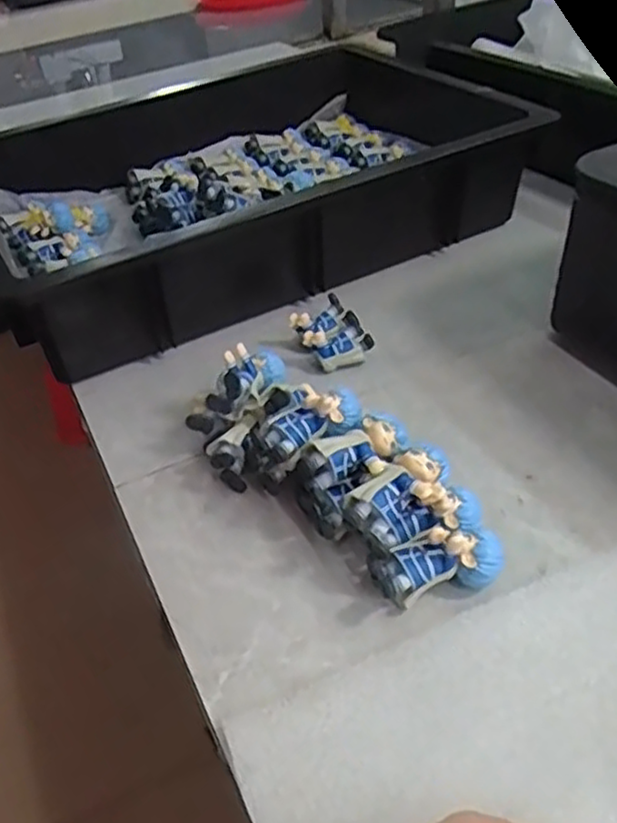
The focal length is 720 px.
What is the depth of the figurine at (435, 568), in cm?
34.5
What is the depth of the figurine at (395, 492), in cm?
35.3
